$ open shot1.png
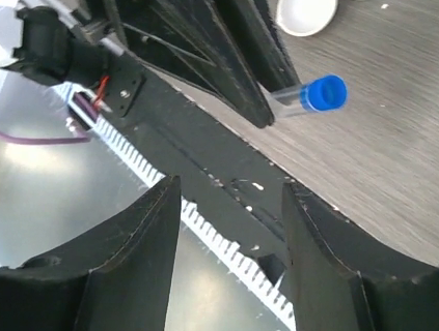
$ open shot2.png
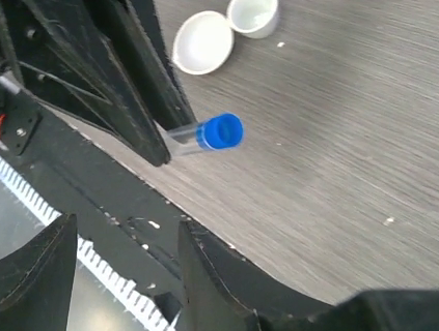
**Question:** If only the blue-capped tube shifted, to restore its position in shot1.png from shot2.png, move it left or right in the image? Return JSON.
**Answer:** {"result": "right"}

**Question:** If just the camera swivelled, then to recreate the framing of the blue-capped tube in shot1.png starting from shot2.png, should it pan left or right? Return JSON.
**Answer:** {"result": "left"}

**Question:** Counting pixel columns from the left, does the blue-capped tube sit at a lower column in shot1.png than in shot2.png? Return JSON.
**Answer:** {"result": "no"}

